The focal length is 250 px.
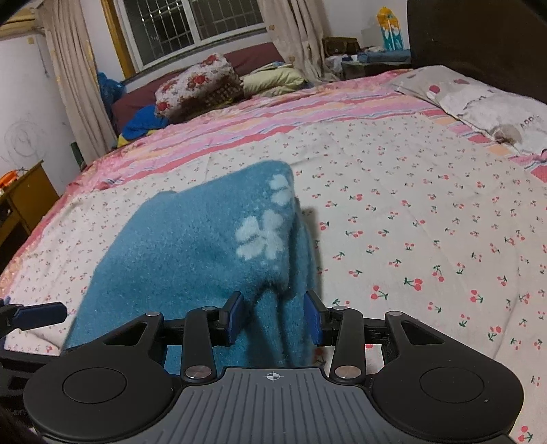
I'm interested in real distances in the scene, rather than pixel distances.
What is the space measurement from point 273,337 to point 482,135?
0.626 metres

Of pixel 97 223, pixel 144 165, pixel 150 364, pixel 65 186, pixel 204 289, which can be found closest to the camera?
pixel 150 364

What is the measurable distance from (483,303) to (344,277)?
0.453 ft

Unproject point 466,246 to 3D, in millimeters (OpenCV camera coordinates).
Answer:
(203, 12, 213)

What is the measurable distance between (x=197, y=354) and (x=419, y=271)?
21.2cm

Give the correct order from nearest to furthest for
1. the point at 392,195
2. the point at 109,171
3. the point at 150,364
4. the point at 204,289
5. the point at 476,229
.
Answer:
the point at 150,364 → the point at 204,289 → the point at 476,229 → the point at 392,195 → the point at 109,171

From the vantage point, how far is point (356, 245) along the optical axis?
9.94 inches

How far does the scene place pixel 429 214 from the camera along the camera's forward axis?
0.262 metres

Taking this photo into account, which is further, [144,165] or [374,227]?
[144,165]

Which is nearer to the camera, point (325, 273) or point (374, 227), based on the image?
point (325, 273)

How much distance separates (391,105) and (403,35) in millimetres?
1159

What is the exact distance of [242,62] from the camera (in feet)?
5.336

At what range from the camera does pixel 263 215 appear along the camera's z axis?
0.699 feet

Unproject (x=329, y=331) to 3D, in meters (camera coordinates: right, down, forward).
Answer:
(0.021, 0.037, 0.091)

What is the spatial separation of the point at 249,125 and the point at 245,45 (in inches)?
60.98

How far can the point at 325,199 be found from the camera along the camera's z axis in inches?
13.08

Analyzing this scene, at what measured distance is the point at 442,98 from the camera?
0.543 meters

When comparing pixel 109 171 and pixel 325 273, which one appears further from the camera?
pixel 109 171

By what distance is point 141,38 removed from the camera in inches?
63.16

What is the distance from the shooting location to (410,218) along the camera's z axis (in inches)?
10.40

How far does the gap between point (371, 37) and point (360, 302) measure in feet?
6.992

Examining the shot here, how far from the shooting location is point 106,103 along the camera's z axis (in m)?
1.676

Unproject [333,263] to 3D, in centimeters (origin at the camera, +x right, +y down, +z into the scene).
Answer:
(5.6, 2.8, 24.2)
